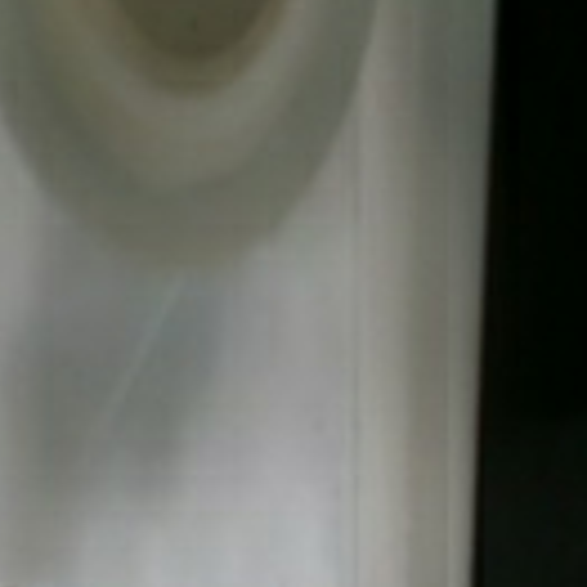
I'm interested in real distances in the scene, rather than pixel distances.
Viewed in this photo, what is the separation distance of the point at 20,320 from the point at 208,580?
0.04 m

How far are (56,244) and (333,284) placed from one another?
4.2cm

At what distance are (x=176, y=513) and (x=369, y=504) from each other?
3.1cm

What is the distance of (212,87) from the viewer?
0.332 ft

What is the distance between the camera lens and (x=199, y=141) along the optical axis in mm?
102

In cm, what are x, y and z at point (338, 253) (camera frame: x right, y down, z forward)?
(0.7, -0.3, 10.8)

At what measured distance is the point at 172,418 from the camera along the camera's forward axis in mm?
111

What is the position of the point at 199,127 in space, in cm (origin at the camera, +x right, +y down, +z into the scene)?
(-1.4, -1.4, 10.2)

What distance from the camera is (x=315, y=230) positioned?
10.7 cm

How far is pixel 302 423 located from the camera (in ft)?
0.37

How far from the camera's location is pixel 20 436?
11.0 cm

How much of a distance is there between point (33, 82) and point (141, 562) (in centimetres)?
4.6

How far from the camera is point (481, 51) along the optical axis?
10.5cm

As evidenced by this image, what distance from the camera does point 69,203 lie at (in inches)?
4.04

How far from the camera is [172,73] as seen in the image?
3.95 inches

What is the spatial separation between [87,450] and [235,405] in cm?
2.4

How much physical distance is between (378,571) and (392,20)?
0.168 feet

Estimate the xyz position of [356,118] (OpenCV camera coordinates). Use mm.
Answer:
(9, -15, 105)
